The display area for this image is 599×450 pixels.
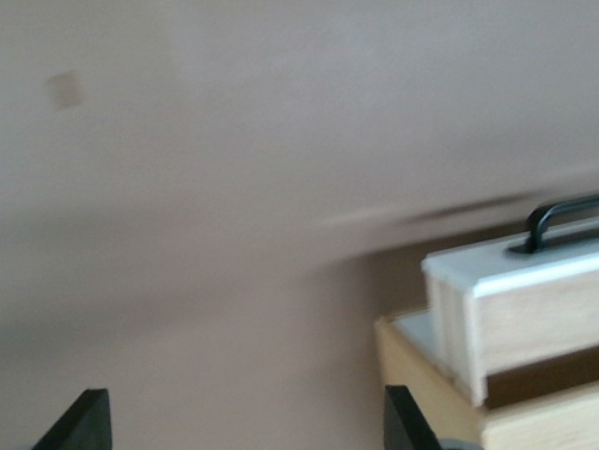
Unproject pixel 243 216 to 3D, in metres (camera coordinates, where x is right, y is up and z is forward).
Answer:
(-0.057, 0.009, 0.468)

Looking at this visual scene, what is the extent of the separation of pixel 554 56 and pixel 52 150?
52.6cm

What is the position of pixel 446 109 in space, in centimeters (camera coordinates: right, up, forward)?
(15.5, 12.2, 49.4)

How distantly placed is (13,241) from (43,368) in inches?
5.20

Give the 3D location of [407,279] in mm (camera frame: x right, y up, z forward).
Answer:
(119, -61, 523)

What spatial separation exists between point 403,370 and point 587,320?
0.549 ft

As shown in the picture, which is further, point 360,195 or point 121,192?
point 360,195

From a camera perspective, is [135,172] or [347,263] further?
[347,263]

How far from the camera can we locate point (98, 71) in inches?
16.25

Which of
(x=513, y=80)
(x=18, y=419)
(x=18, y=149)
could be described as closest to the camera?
(x=18, y=149)

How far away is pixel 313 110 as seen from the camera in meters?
0.464

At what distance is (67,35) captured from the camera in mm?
401

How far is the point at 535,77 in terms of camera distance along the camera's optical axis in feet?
1.672

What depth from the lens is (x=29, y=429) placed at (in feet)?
1.513

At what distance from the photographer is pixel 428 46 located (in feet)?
1.564

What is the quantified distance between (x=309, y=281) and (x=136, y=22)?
304mm

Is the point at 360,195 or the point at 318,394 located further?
the point at 318,394

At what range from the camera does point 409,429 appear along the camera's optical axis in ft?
0.401

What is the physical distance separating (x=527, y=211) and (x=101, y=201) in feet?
1.521

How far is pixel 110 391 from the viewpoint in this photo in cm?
47.2

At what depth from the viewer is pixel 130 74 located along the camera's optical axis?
41.9cm

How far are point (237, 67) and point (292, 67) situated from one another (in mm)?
54

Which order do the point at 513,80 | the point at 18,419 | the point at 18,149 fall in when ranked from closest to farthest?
the point at 18,149 < the point at 18,419 < the point at 513,80
